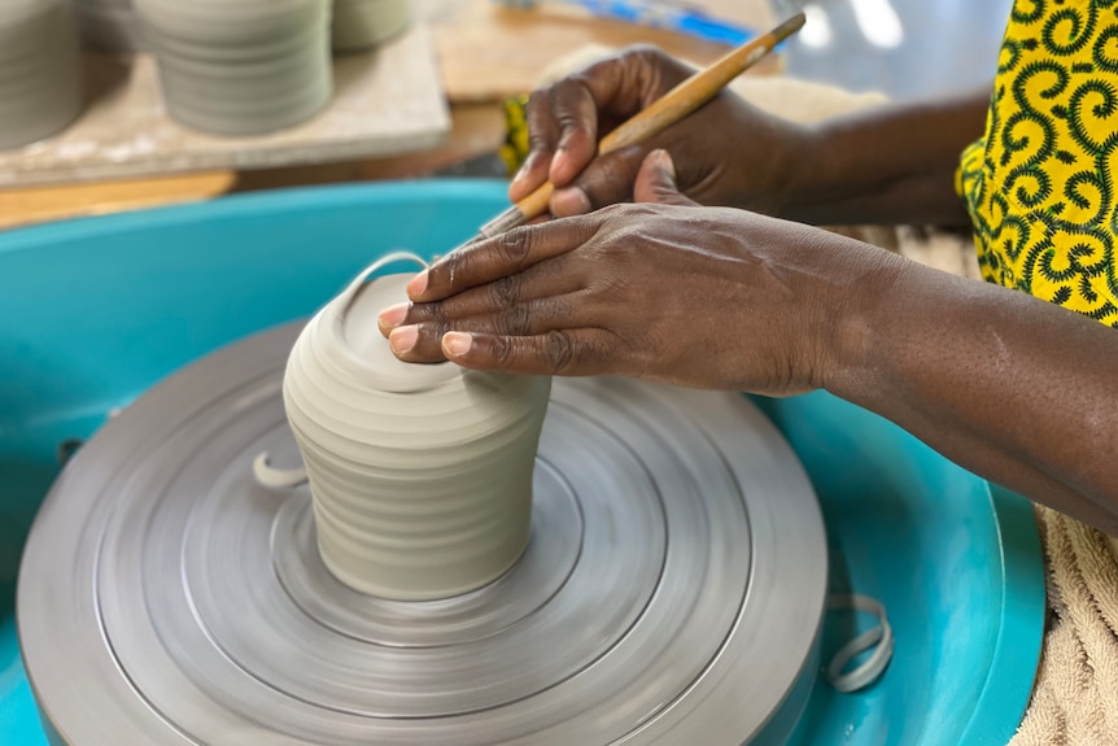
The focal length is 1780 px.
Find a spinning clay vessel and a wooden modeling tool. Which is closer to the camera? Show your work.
Spinning clay vessel: pixel (410, 454), depth ≈ 59.7 cm
Wooden modeling tool: pixel (655, 117), depth ≈ 67.8 cm
Depths: 59.7 < 67.8
Closer: spinning clay vessel
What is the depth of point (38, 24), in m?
0.88
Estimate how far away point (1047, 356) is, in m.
0.57
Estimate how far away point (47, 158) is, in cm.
91.3
